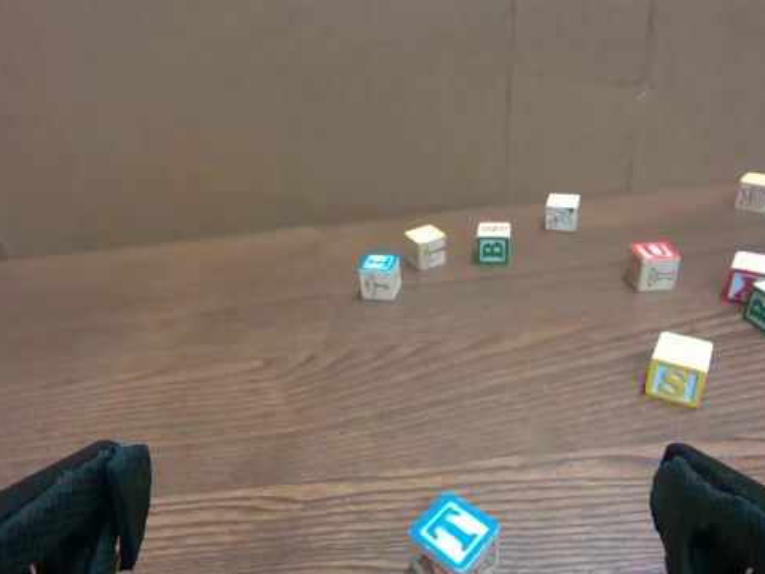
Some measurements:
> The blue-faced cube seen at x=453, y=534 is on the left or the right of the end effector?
right
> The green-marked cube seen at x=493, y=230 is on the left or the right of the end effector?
right
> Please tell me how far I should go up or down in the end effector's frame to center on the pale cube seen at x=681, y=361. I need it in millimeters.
down by 104 millimeters
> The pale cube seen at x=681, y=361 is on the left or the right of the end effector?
right
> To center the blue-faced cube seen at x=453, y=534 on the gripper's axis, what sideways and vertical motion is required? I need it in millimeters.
right by 33 millimeters; down by 126 millimeters
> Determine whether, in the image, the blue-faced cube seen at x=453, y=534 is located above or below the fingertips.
below
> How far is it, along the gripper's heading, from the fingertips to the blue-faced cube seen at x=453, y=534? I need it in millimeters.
86 millimeters
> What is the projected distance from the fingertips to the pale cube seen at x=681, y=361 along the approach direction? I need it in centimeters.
19.0 centimeters
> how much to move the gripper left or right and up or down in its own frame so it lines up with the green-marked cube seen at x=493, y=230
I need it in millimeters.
right by 108 millimeters; down by 96 millimeters
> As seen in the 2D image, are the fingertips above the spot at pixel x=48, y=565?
yes
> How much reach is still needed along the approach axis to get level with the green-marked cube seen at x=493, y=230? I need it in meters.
0.398 meters
